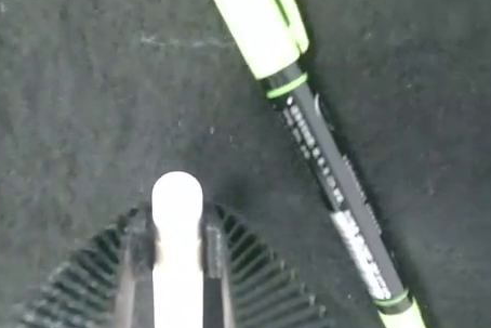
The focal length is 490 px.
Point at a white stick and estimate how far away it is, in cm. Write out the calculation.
Position in the image: (177, 195)
Opposite edges: (154, 296), (202, 296)
Size in pixels = 202 - 154 = 48 px
Real size ≈ 1.2 cm
Distance = focal length · real size / size in pixels = 490 · 1.2 / 48 = 12.2 cm
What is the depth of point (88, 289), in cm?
9.6
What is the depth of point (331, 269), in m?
0.14
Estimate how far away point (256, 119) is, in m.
0.13
